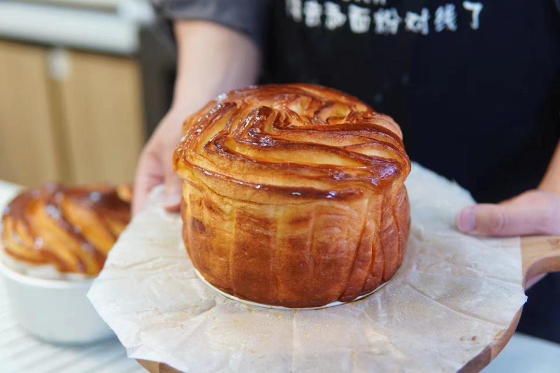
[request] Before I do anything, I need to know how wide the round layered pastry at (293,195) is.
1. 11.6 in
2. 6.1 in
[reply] 2
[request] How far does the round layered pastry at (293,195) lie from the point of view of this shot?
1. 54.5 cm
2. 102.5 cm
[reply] 1
